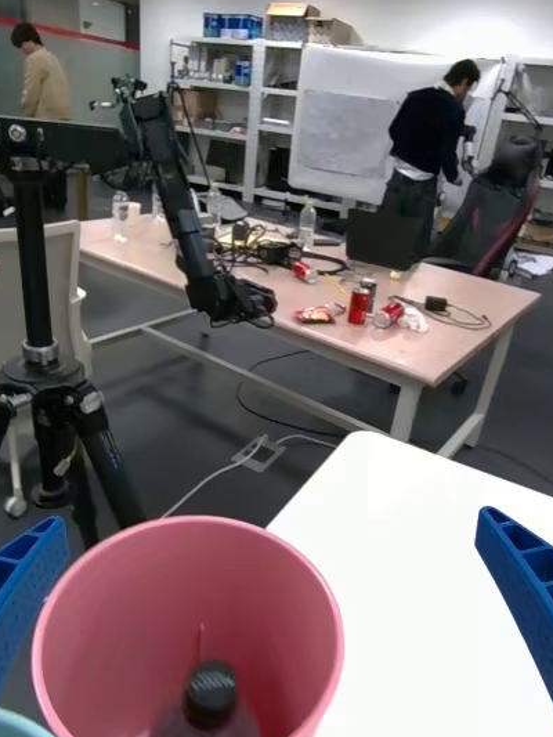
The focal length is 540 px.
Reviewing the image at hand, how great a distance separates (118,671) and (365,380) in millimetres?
2717

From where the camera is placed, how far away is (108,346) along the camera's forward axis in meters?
3.074

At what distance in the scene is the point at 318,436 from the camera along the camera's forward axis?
94.60 inches

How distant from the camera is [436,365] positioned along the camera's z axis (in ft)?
4.609

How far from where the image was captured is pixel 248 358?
3.099 metres

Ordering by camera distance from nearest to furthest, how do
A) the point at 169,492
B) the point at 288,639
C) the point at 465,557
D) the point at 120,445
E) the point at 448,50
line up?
1. the point at 288,639
2. the point at 465,557
3. the point at 169,492
4. the point at 120,445
5. the point at 448,50

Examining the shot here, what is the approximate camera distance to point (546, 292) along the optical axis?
16.382ft

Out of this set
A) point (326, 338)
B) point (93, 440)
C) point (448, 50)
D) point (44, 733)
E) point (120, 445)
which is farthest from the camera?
point (448, 50)

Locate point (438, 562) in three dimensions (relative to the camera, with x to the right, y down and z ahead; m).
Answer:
(0.197, 0.234, 0.651)

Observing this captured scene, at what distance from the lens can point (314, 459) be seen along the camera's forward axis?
7.342 feet

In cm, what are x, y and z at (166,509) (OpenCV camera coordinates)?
(-38.7, 49.6, 190.1)

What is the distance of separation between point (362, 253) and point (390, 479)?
1.622m

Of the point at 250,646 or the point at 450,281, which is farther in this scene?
the point at 450,281

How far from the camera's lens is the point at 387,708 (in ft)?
1.582

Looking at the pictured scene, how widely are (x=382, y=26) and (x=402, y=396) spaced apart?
20.810 ft

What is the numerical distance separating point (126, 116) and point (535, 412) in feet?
9.193

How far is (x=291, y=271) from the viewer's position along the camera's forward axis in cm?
204.8

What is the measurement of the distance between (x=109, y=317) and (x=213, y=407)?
49.69 inches

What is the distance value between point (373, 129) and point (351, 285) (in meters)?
4.466

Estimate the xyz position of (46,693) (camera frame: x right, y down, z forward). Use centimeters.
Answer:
(-10.8, 15.2, 24.9)

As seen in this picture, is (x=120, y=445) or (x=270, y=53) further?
(x=270, y=53)

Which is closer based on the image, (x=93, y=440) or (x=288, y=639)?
(x=288, y=639)

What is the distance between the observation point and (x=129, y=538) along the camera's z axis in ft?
1.126
